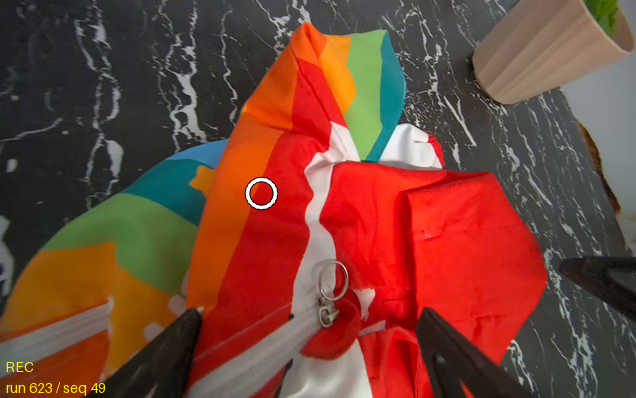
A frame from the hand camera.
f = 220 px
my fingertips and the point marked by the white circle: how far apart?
The point marked by the white circle is located 6.7 centimeters from the end effector's fingertips.
